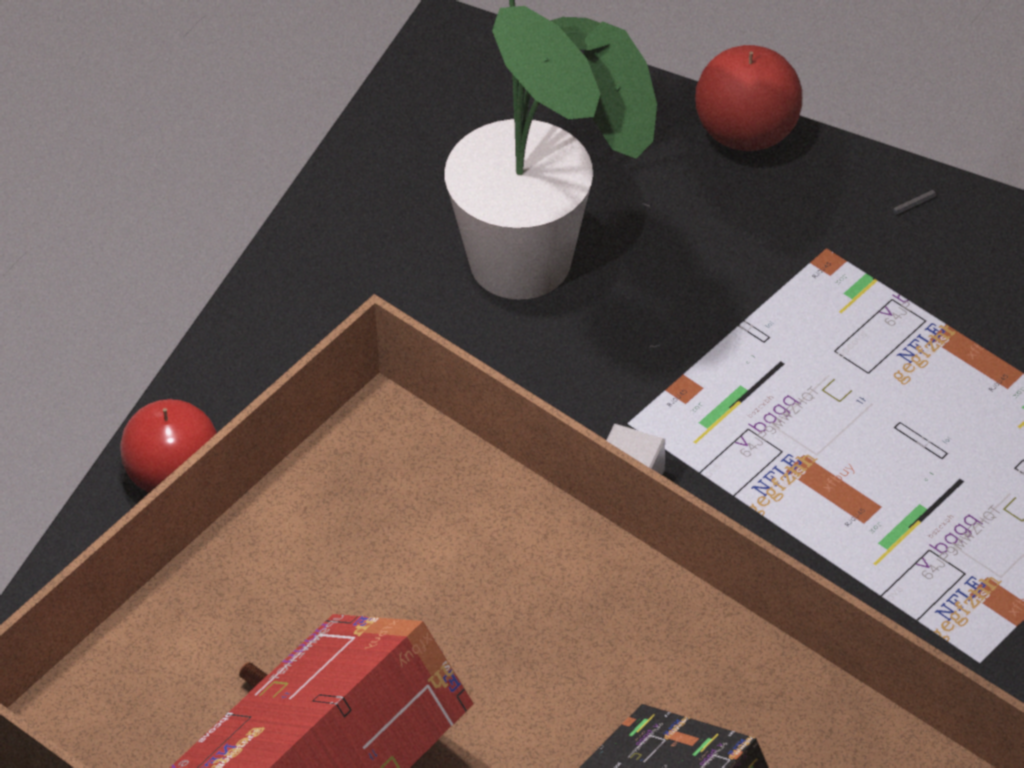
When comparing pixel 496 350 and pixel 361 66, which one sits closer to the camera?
pixel 496 350

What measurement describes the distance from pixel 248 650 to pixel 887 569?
41.7cm

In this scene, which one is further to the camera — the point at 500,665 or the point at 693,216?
the point at 693,216

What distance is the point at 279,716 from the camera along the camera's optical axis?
2.361m

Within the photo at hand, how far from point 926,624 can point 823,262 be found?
316 mm

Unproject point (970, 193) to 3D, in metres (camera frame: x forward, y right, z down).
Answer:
(2.748, 0.322, -0.134)

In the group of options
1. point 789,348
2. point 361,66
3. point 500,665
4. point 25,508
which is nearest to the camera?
point 500,665

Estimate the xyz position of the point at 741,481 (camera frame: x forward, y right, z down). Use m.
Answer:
(2.584, 0.152, 0.064)

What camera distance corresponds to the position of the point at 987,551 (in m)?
2.544

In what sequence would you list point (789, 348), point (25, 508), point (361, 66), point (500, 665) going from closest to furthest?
point (500, 665), point (789, 348), point (25, 508), point (361, 66)

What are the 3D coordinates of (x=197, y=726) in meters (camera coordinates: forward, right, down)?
(2.461, -0.198, 0.216)

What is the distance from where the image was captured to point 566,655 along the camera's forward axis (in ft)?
8.176

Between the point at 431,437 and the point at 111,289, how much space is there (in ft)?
3.699

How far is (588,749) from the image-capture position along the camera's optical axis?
2.445 meters

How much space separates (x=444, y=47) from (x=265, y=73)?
103.4cm

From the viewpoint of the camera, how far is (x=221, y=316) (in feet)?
8.806

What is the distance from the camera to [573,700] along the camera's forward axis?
246.9 cm

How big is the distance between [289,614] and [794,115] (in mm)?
532

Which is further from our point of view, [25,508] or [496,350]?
[25,508]

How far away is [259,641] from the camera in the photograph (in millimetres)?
2502

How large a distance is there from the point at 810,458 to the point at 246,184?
1.278 metres

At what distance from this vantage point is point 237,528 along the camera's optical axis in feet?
8.404

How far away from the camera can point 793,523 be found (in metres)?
2.561
